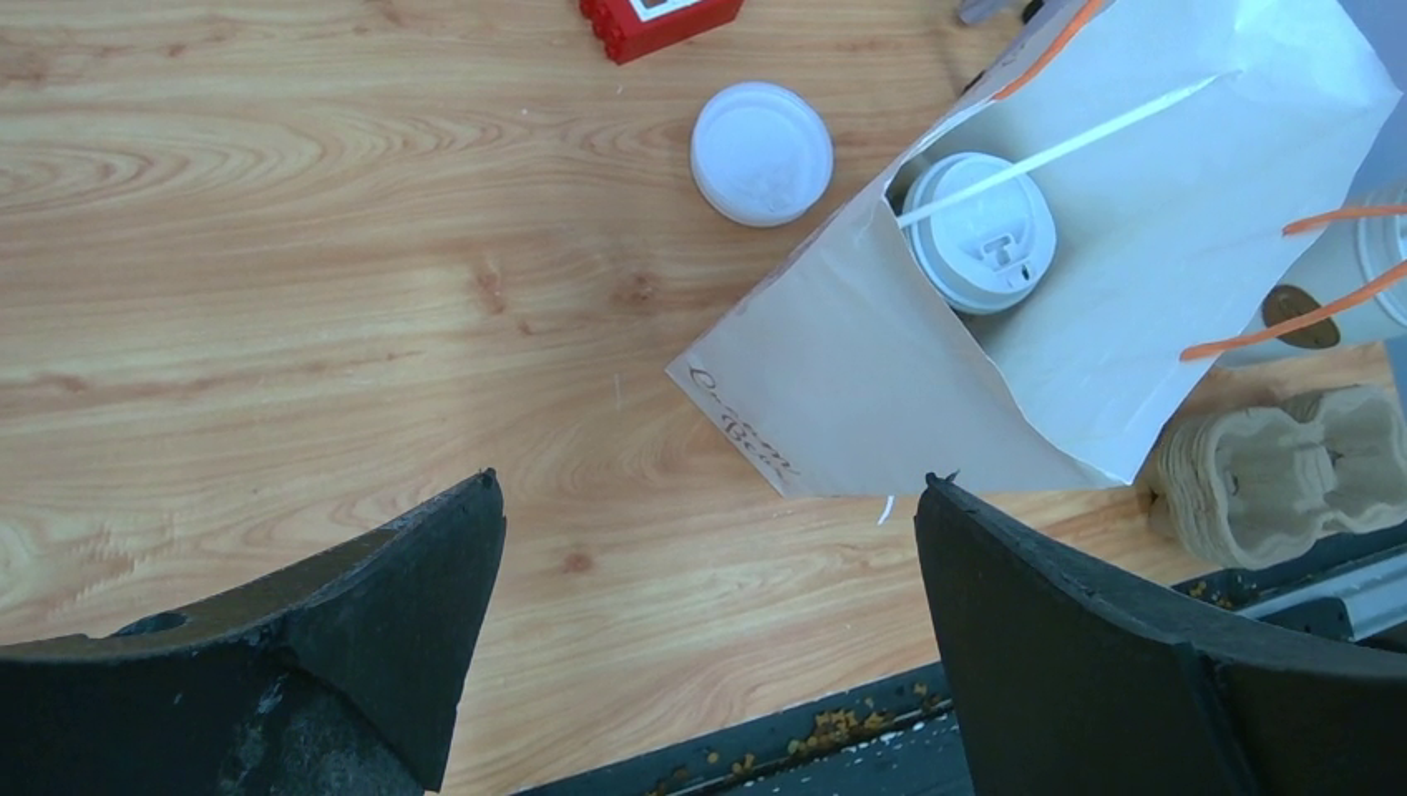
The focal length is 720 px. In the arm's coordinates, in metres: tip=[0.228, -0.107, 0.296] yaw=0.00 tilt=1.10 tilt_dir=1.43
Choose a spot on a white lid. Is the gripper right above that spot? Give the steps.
White lid: pixel (764, 156)
Where the gripper would land: (573, 522)
Offset right in the image ≈ 0.108 m
Offset up in the image ≈ 0.236 m
Image right, in the arm's axes = (cos(yaw), sin(yaw)) = (cos(0.00), sin(0.00)) = (1.000, 0.000)
Image up, in the arm's axes = (-sin(yaw), cos(yaw)) = (0.000, 1.000)
Move = offset right × image right + offset up × image up = 0.108 × (1.000, 0.000) + 0.236 × (0.000, 1.000) = (0.108, 0.236) m
New position = tip + move = (0.228, -0.107) + (0.108, 0.236) = (0.336, 0.129) m
Distance to move = √(0.108² + 0.236²) = 0.260 m
Lined up (within 0.02 m)? 0.260 ≥ 0.02, so no
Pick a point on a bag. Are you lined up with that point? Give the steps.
Bag: pixel (1193, 111)
Where the gripper would land: (573, 522)
Offset right in the image ≈ 0.242 m
Offset up in the image ≈ 0.180 m
Image right, in the arm's axes = (cos(yaw), sin(yaw)) = (cos(0.00), sin(0.00)) = (1.000, 0.000)
Image up, in the arm's axes = (-sin(yaw), cos(yaw)) = (0.000, 1.000)
Move = offset right × image right + offset up × image up = 0.242 × (1.000, 0.000) + 0.180 × (0.000, 1.000) = (0.242, 0.180) m
New position = tip + move = (0.228, -0.107) + (0.242, 0.180) = (0.470, 0.073) m
Distance to move = √(0.242² + 0.180²) = 0.302 m
Lined up (within 0.02 m)? 0.302 ≥ 0.02, so no
